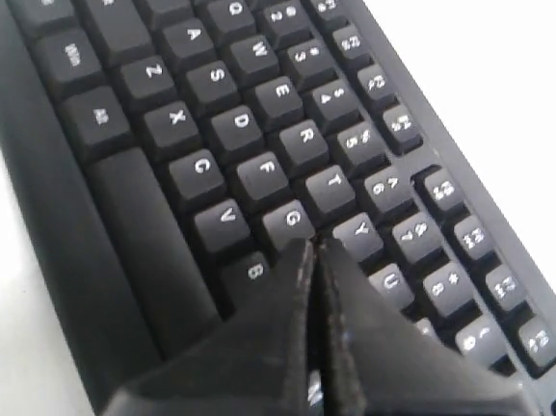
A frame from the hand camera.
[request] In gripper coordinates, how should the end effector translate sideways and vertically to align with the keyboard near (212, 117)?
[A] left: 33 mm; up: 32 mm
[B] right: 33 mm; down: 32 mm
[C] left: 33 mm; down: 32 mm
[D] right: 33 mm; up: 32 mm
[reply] A
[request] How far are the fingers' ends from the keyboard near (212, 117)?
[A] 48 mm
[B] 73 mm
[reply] B
